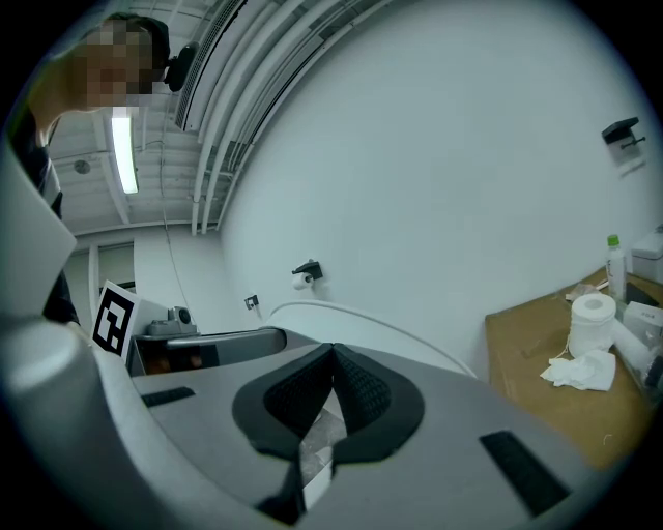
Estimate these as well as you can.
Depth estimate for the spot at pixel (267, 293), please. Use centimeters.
142.9 cm, roughly.

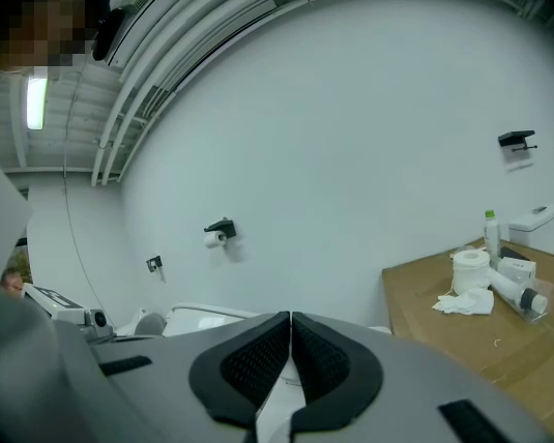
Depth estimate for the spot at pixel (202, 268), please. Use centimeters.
109.0 cm, roughly.

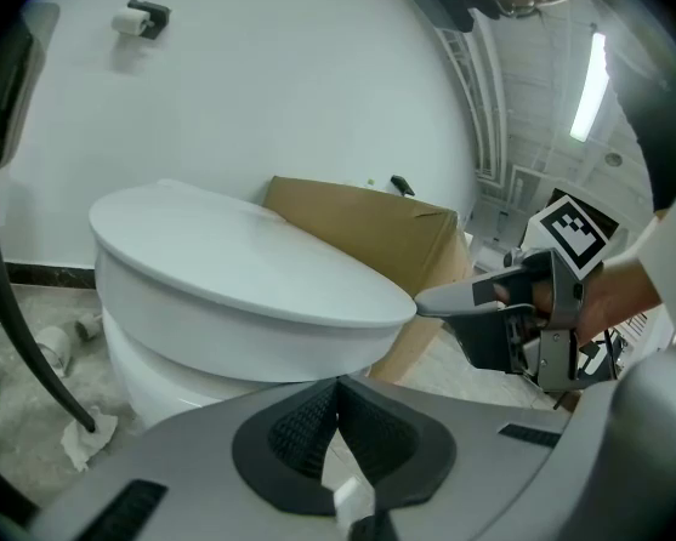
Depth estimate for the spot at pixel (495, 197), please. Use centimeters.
306.6 cm, roughly.

